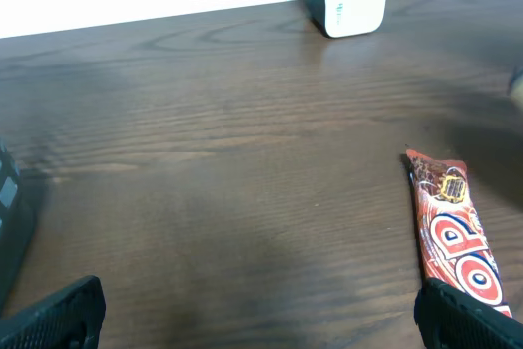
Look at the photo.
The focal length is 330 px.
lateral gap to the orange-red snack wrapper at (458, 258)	Right: 13.5 cm.
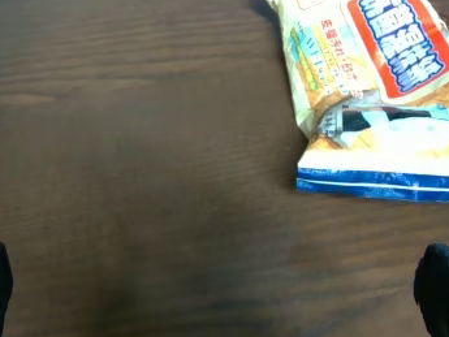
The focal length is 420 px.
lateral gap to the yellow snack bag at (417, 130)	Right: 10.3 cm.
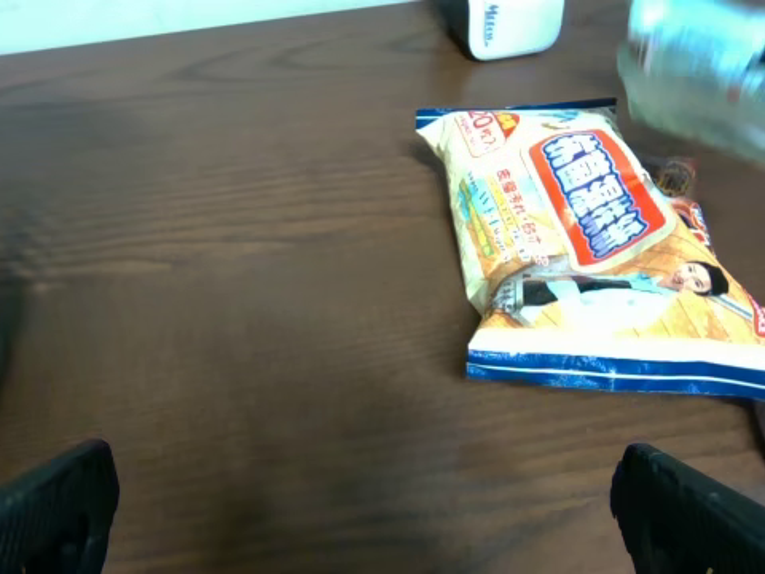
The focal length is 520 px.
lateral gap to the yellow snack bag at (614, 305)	Right: 10.3 cm.
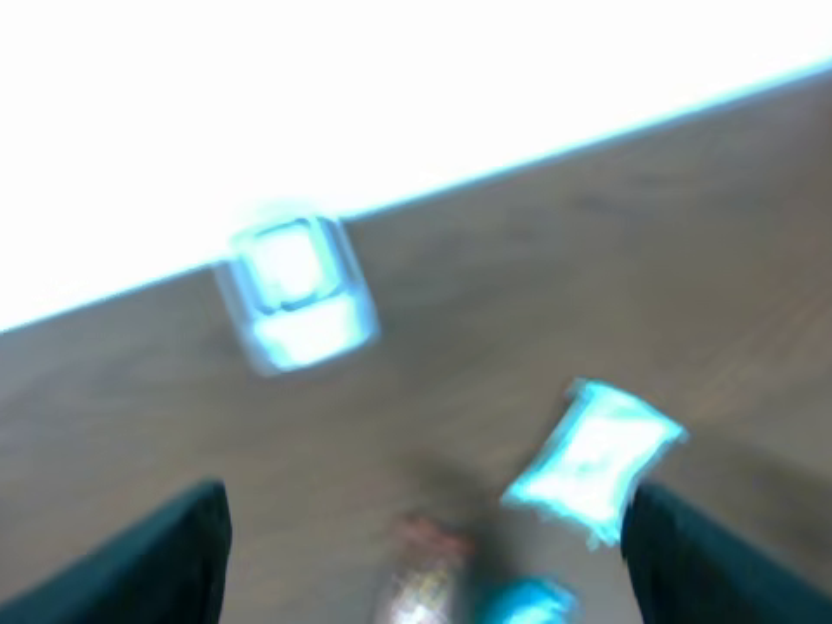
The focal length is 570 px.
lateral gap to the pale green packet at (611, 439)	Right: 16.4 cm.
